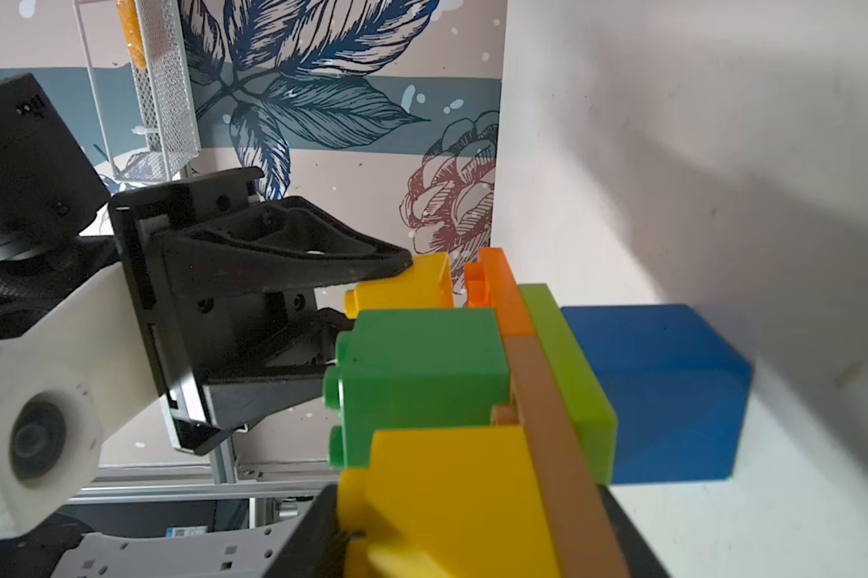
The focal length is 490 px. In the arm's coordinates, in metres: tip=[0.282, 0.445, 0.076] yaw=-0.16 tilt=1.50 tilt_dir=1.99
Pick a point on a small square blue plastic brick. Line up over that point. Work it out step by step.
Small square blue plastic brick: at (674, 378)
Going straight down, the gripper lands at: (780, 514)
Gap right in the picture ~ 0.002 m
Gap up in the picture ~ 0.025 m
Picture right, in the arm's axes = (cos(yaw), sin(yaw)) = (cos(-0.16), sin(-0.16)) = (0.987, -0.159)
Picture up, in the arm's axes = (-sin(yaw), cos(yaw)) = (0.159, 0.987)
Move = gap right * picture right + gap up * picture up = 0.002 * (0.987, -0.159) + 0.025 * (0.159, 0.987) = (0.006, 0.024) m
Target = tip + move = (0.282, 0.445) + (0.006, 0.024) = (0.288, 0.469) m
Length of the move = sqrt(0.006**2 + 0.024**2) = 0.025 m
Lined up before moving (within 0.02 m)? 0.025 >= 0.02, so no
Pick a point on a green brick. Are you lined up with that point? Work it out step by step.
Green brick: at (587, 405)
Going straight down, the gripper lands at: (780, 514)
Gap right in the picture ~ 0.016 m, after correcting for the viewing angle (in raw pixels, the point is left of the landing spot)
Gap up in the picture ~ 0.016 m
Picture right, in the arm's axes = (cos(yaw), sin(yaw)) = (cos(-0.16), sin(-0.16)) = (0.987, -0.159)
Picture up, in the arm's axes = (-sin(yaw), cos(yaw)) = (0.159, 0.987)
Move = gap right * picture right + gap up * picture up = 0.016 * (0.987, -0.159) + 0.016 * (0.159, 0.987) = (0.018, 0.013) m
Target = tip + move = (0.282, 0.445) + (0.018, 0.013) = (0.300, 0.458) m
Length of the move = sqrt(0.018**2 + 0.013**2) = 0.022 m
Lined up (within 0.02 m)? 0.022 >= 0.02, so no
